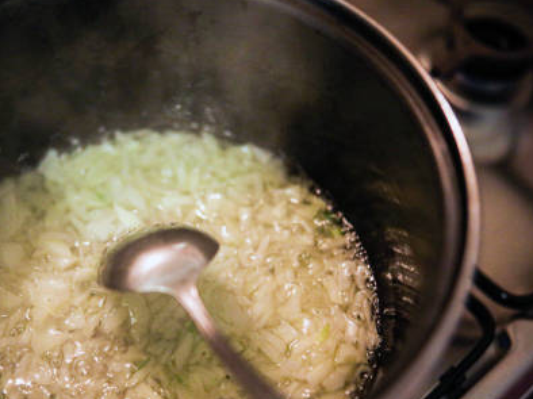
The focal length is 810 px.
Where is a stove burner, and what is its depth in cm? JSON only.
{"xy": [490, 49], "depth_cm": 37.7}
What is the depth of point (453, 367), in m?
0.308
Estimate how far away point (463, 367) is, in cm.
30.7
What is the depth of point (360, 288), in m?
0.351
